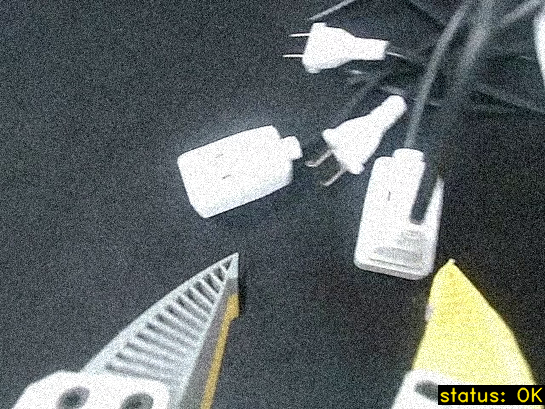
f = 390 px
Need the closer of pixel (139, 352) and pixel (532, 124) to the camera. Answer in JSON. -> {"value": "pixel (139, 352)"}
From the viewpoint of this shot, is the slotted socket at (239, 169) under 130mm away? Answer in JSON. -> {"value": false}
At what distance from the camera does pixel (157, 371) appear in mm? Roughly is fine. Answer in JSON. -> {"value_mm": 80}
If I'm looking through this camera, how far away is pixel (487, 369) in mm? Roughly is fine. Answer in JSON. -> {"value_mm": 79}
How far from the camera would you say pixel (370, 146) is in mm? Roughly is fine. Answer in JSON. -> {"value_mm": 177}
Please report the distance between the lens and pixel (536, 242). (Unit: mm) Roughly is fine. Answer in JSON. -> {"value_mm": 159}
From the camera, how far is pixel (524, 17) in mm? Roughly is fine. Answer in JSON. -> {"value_mm": 182}
